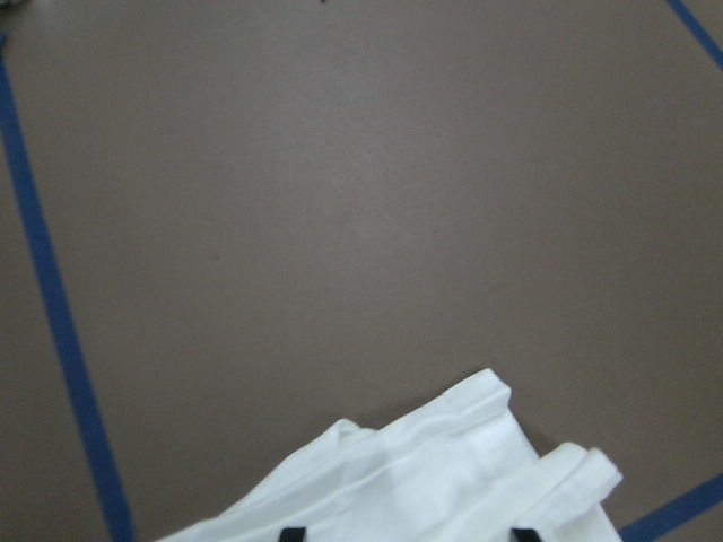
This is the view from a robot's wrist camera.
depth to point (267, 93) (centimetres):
28.8
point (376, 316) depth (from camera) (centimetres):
24.3
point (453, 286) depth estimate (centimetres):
25.2
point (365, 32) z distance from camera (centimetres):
31.0
